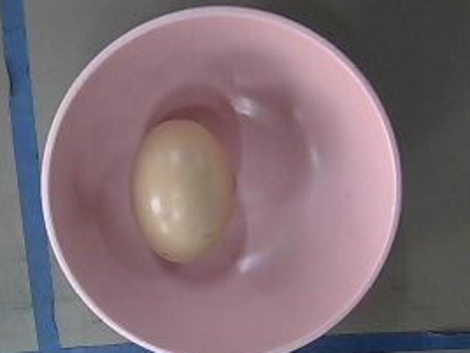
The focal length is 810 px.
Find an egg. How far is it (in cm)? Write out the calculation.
Position in the image: (183, 185)
Edges: (181, 120), (181, 262)
Span in the image = 262 − 120 = 142 px
Physical span ≈ 5.8 cm
Depth = focal length × physical span ÷ span in the image = 810 × 5.8 ÷ 142 = 33.1 cm
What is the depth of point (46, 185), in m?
0.301
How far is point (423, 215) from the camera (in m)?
0.360
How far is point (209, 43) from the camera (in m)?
0.306
